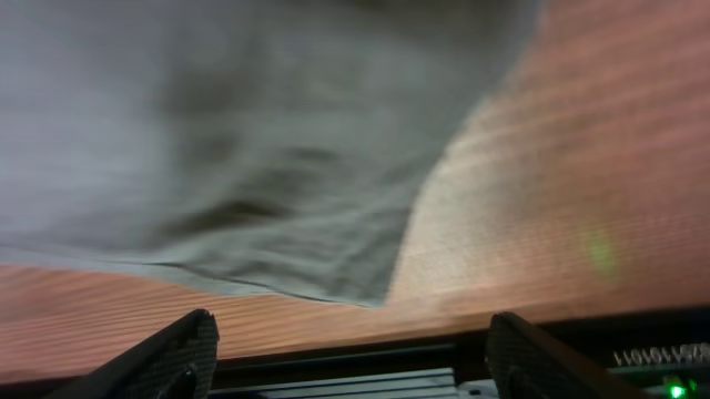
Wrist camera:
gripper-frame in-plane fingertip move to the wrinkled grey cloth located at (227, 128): left: 3.9 cm, then up: 4.4 cm
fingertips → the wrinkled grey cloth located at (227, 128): 7.1 cm
